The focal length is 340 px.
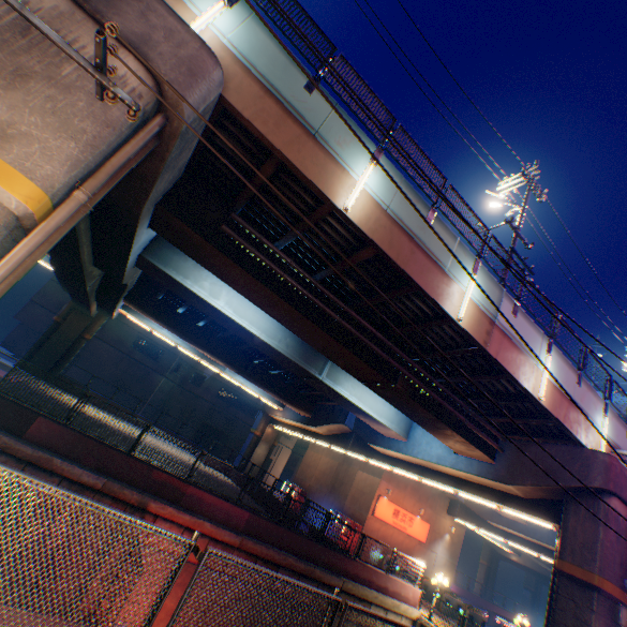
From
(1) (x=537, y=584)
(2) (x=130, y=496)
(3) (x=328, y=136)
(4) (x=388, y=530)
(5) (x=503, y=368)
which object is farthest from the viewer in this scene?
(1) (x=537, y=584)

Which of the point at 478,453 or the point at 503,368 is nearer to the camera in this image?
the point at 503,368

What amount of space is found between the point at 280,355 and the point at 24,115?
1401 cm

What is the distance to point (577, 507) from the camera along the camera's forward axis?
13423 mm

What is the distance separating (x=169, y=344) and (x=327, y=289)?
38.0 m

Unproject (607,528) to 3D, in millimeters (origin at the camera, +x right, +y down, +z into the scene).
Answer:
(10620, 7777, 12586)

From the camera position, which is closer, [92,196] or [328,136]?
[92,196]

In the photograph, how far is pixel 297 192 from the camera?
9308mm

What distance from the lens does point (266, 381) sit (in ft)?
93.5

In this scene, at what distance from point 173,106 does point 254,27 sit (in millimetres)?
3656

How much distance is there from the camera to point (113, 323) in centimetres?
4155

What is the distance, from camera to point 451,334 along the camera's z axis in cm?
1189

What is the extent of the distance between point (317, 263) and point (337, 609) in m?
8.93

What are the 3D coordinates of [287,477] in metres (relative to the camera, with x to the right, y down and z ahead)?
(-4.30, 27.46, 58.01)

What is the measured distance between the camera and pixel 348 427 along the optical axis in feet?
83.8

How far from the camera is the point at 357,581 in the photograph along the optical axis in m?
17.5

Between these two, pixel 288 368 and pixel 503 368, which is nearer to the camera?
pixel 503 368

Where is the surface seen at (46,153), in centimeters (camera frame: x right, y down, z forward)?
(-395, -237, 502)

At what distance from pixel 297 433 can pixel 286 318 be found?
78.3ft

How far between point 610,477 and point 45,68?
19.8 metres

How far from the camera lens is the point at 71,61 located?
5312 mm

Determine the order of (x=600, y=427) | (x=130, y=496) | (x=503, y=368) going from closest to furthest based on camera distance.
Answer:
(x=503, y=368) → (x=130, y=496) → (x=600, y=427)

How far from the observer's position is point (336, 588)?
16.4 ft
